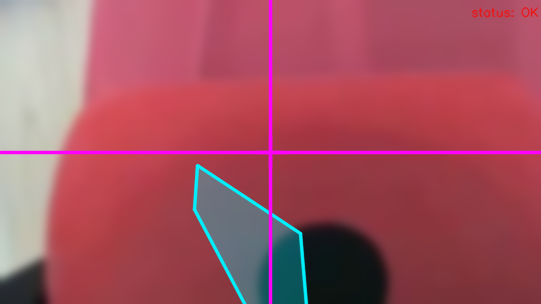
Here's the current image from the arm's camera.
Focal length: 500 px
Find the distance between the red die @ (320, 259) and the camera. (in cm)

6.3 cm

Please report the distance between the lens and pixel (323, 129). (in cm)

6.3 cm

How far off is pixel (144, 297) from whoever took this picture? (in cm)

6.4 cm

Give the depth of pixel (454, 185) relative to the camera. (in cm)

6.3 cm

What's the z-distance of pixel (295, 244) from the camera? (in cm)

6.3 cm

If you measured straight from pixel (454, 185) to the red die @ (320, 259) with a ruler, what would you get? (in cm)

1.9 cm

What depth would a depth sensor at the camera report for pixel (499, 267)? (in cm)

6.4 cm

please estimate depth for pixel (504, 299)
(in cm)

6.4 cm

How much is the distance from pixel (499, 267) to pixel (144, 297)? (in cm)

4.5 cm

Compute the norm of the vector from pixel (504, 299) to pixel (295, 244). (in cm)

2.8 cm

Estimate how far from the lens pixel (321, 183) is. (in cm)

6.3 cm

